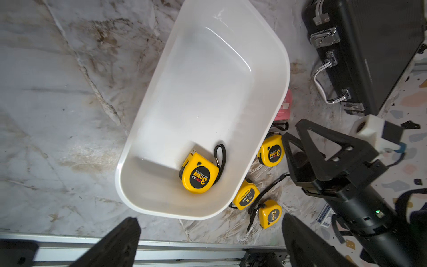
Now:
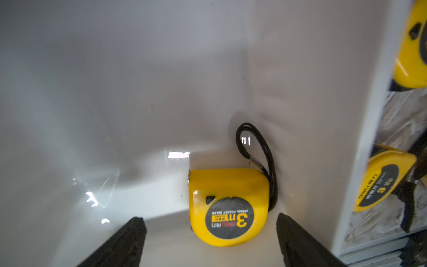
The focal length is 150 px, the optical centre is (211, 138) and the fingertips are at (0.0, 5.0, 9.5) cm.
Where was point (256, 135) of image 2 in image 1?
[223, 151]
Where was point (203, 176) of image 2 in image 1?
[198, 154]
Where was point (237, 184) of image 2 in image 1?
[209, 164]
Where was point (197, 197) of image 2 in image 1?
[195, 159]
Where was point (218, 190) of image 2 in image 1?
[203, 162]
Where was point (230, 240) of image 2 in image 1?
[193, 188]
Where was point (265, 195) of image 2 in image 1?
[215, 175]
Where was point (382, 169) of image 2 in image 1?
[250, 189]
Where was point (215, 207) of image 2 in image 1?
[198, 168]
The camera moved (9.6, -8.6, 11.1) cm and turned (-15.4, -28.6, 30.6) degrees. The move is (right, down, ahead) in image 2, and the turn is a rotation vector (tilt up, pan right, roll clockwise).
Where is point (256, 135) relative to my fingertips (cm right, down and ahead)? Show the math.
Match in image 1: (223, 151)
Lens distortion: small
With the camera's turn undone = (223, 151) rotated by (15.4, 28.6, -30.6) degrees = (301, 77)
Shift in y = 77 - 135 = -58 px
Pixels from centre = 77 - 138 = -61 px
Depth = (focal length · move down - pixels from centre · move ahead) / shift = (150 · (-8.6) - (-61) · 11.1) / (-58) = (-1290 - (-677.1)) / (-58) = -612.9 / (-58) = 10.6 cm
Right of the camera = (x - centre x) · depth / focal length = (256 - 211) · 10.6 / 150 = 3.2 cm
Down from the camera = (y - centre y) · depth / focal length = (135 - 138) · 10.6 / 150 = -0.2 cm
From the fingertips = (right, down, depth) - fingertips = (3.2, -0.2, 10.6) - (0.0, 5.0, 9.5) = (3.2, -5.2, 1.1) cm
Would the fingertips close on that exact spot? no
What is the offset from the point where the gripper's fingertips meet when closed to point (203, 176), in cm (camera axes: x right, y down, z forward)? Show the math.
Match in image 1: (198, 154)
Lens distortion: small
With the camera's turn undone = (198, 154) rotated by (15.4, 28.6, -30.6) degrees = (273, 97)
Shift in y = 97 - 176 = -79 px
Pixels from centre = 97 - 138 = -41 px
Depth = (focal length · move down - pixels from centre · move ahead) / shift = (150 · (-8.6) - (-41) · 11.1) / (-79) = (-1290 - (-455.1)) / (-79) = -834.9 / (-79) = 10.6 cm
Right of the camera ≈ -0.5 cm
Down from the camera ≈ 2.5 cm
From the fingertips = (right, down, depth) - fingertips = (-0.5, 2.5, 10.6) - (0.0, 5.0, 9.5) = (-0.5, -2.5, 1.1) cm
Would the fingertips close on that exact spot? no
